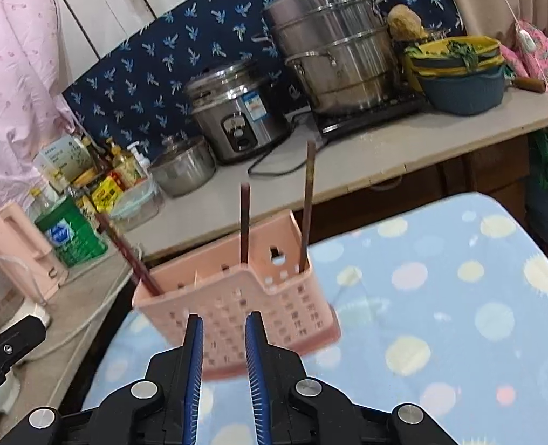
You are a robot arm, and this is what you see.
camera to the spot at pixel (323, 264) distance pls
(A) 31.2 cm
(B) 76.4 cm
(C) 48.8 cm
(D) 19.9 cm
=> C
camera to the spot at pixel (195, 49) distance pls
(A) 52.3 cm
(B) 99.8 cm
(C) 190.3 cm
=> B
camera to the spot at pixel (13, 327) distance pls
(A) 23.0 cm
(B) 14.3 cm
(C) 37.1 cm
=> B
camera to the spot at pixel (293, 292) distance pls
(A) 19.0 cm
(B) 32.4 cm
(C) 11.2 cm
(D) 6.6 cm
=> B
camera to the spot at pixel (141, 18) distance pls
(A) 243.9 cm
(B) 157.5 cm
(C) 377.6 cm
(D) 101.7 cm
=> D
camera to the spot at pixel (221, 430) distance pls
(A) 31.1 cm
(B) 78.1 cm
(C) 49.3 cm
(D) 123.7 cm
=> A
